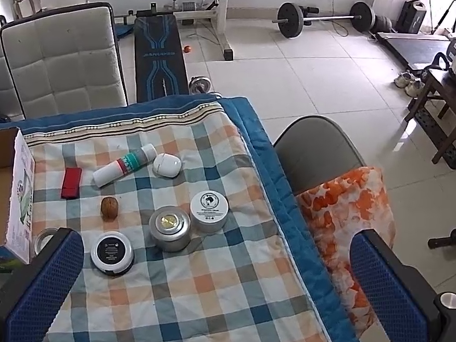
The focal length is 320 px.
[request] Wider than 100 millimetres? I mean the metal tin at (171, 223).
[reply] No
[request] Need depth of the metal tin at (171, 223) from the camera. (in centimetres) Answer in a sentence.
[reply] The estimated depth of the metal tin at (171, 223) from the camera is 52.8 centimetres.
